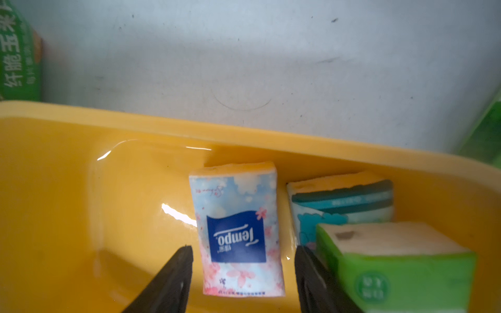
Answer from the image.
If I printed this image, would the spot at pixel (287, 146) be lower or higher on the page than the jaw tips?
higher
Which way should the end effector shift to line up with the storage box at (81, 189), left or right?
left
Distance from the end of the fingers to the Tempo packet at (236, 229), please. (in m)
roughly 0.014 m
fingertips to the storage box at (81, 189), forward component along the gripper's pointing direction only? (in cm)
roughly 4.3 cm
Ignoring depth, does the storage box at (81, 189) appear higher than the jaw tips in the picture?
yes
